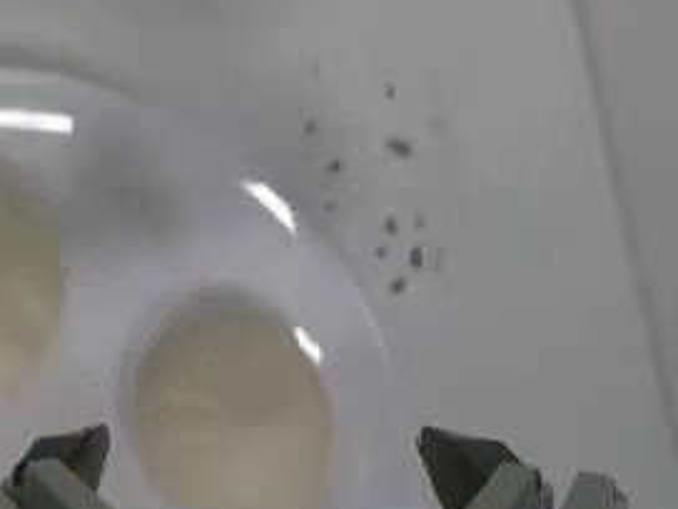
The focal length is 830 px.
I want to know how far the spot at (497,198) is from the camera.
roughly 44.9 cm

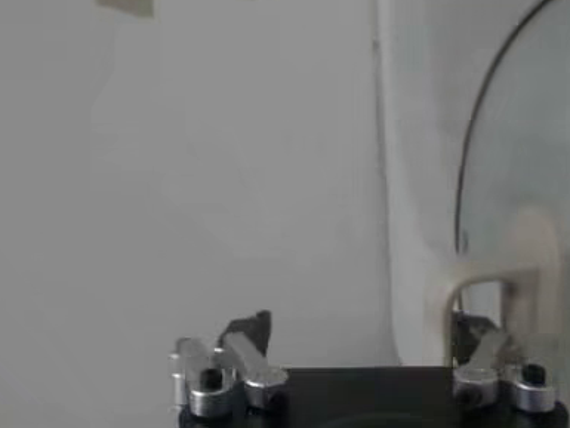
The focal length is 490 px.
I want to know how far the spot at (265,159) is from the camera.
roughly 56.6 cm

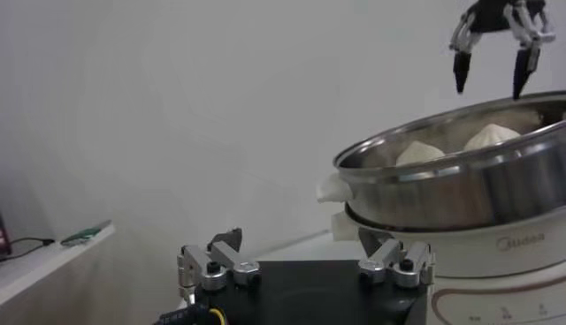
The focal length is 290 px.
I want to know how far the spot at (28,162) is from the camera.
roughly 70.7 cm

